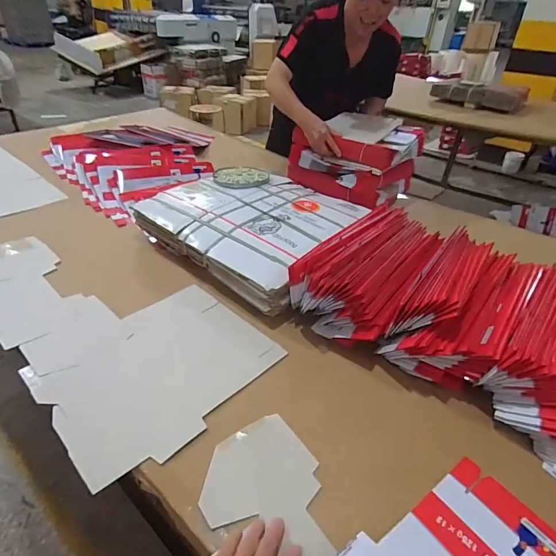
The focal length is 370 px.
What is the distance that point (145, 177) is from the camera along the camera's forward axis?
4.367ft

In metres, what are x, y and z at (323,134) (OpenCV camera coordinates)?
(0.140, -0.447, 1.163)

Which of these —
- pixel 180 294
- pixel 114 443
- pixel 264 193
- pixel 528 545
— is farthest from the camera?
pixel 264 193

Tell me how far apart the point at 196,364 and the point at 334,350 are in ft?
0.98

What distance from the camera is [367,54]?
1339 millimetres

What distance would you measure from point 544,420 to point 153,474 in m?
0.58

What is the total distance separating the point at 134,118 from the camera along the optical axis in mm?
1993

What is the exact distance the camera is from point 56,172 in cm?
139.5

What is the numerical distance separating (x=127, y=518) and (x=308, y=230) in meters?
1.01

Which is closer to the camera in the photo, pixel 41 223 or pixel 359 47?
pixel 41 223

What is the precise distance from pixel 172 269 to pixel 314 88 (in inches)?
34.40

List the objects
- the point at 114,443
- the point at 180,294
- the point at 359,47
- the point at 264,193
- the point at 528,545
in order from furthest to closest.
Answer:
the point at 359,47, the point at 264,193, the point at 180,294, the point at 114,443, the point at 528,545

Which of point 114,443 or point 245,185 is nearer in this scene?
point 114,443

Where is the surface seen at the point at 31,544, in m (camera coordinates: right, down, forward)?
(-0.669, 0.725, 1.018)

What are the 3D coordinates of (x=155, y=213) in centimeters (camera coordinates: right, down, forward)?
(-31.9, -16.7, 97.4)

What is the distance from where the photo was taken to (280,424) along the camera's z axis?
23.40 inches

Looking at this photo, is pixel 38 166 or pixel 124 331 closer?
pixel 124 331

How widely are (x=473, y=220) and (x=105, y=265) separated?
1.17m

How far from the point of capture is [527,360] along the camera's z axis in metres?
0.56

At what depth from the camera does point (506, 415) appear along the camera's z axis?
59.7 cm

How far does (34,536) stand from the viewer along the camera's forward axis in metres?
1.04

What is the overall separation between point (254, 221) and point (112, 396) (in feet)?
1.62

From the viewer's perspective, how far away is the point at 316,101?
1399 millimetres
